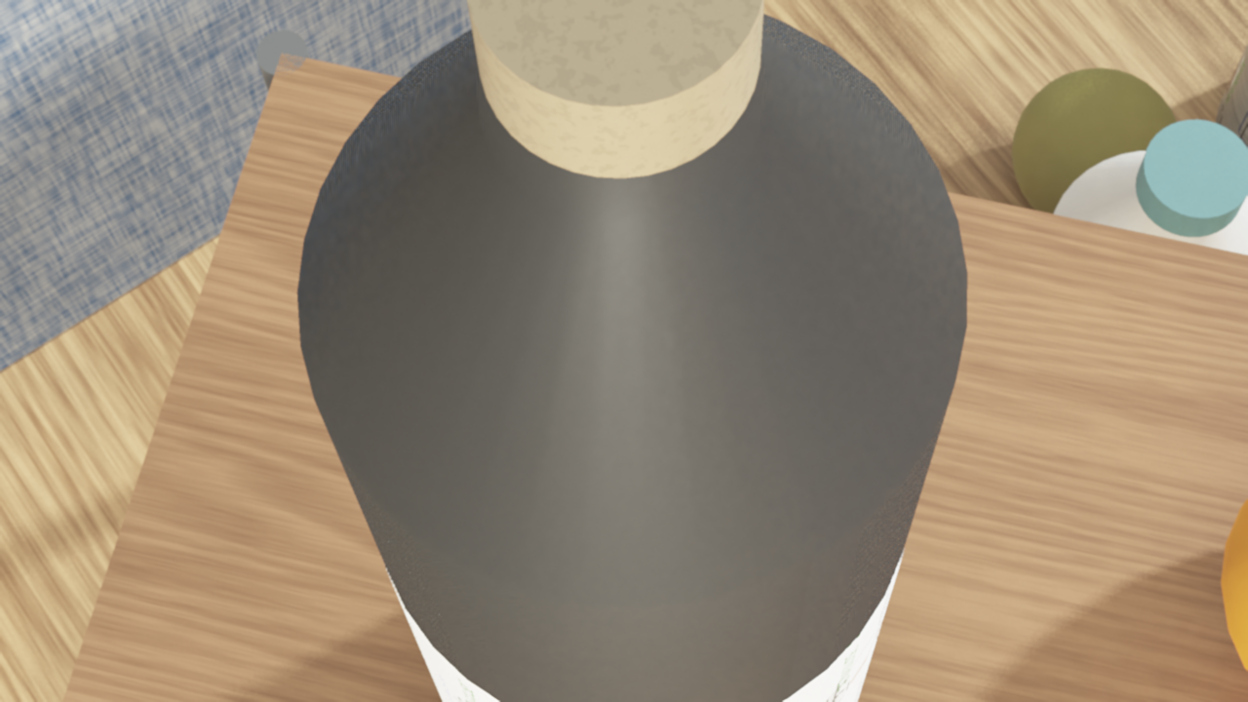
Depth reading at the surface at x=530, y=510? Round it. about 28 centimetres
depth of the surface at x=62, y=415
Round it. about 81 centimetres
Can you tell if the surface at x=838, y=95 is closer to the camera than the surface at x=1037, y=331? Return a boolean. true
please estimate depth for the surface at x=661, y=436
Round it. about 27 centimetres
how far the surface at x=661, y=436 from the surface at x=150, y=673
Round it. about 29 centimetres
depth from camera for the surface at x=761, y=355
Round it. about 27 centimetres
